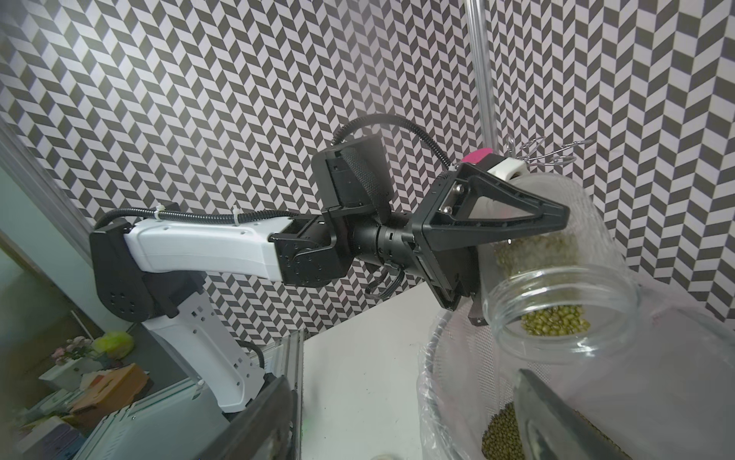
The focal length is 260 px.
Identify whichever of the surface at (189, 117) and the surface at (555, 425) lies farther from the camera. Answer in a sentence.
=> Between the surface at (189, 117) and the surface at (555, 425), the one lying at greater depth is the surface at (189, 117).
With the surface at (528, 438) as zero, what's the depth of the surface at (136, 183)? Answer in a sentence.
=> The surface at (136, 183) is farther from the camera than the surface at (528, 438) by 481 millimetres.
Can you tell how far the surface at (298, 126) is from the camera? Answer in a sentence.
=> From the look of it, the surface at (298, 126) is 620 millimetres from the camera.
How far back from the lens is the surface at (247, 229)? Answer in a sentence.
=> The range from the camera to the surface at (247, 229) is 288 millimetres.
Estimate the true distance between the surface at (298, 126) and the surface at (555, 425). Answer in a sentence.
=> The Euclidean distance from the surface at (298, 126) to the surface at (555, 425) measures 677 millimetres.
